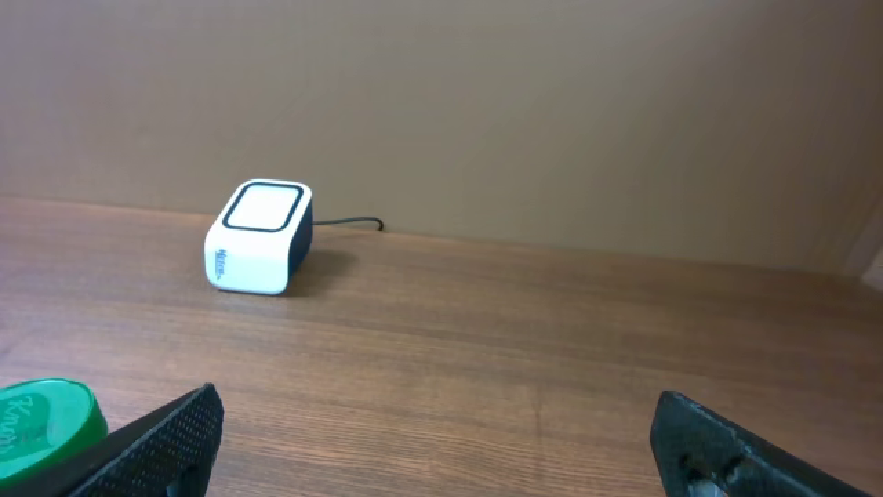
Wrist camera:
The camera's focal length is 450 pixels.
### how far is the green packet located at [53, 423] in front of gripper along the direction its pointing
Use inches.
3.2 in

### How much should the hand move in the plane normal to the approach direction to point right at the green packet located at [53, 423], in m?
left 0.179 m, down 0.089 m

